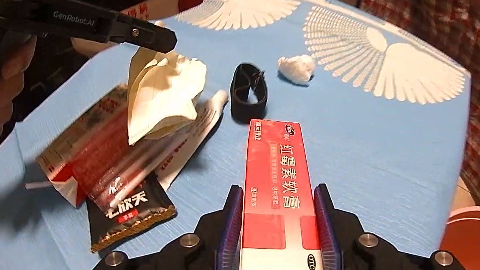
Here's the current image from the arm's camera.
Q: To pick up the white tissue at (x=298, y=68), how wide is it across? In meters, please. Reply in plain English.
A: The breadth of the white tissue at (x=298, y=68) is about 0.041 m.
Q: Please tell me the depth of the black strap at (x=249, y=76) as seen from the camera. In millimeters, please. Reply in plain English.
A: The black strap at (x=249, y=76) is at a depth of 261 mm.
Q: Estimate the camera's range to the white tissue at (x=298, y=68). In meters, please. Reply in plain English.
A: In this image, the depth of the white tissue at (x=298, y=68) is roughly 0.277 m.
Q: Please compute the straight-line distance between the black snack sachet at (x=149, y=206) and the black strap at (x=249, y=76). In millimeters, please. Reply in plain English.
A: The distance of the black snack sachet at (x=149, y=206) from the black strap at (x=249, y=76) is about 161 mm.
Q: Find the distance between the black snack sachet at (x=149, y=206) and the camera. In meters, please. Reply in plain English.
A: The z-distance from the camera to the black snack sachet at (x=149, y=206) is 0.161 m.
